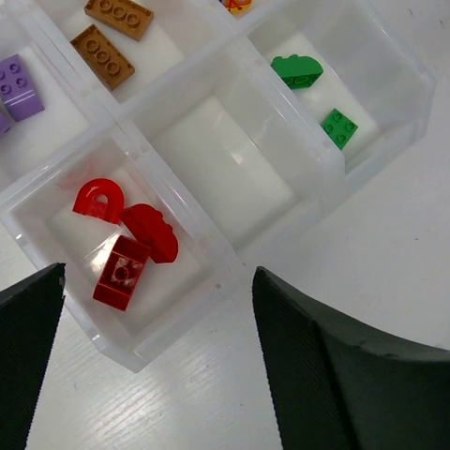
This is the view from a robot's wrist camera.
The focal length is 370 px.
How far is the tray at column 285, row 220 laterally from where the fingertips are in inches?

right 4.4 in

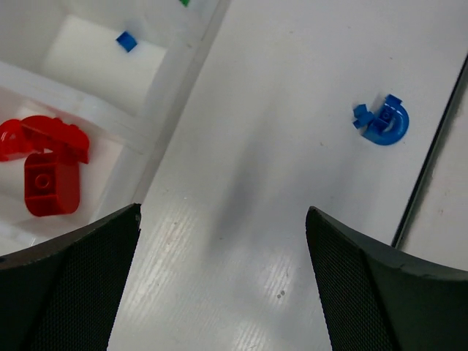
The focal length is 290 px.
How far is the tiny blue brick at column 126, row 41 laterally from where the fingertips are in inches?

left 4.6 in

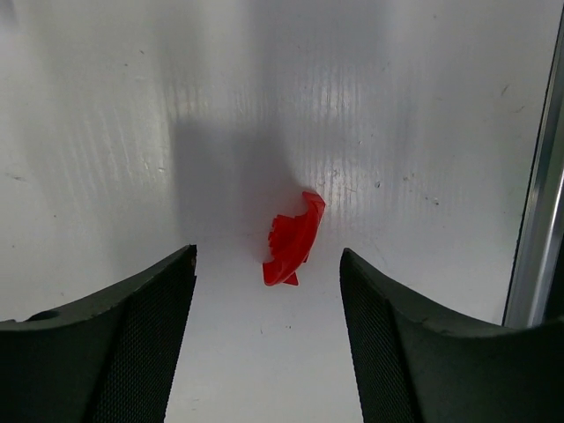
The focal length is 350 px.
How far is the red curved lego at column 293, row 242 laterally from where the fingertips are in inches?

right 0.5 in

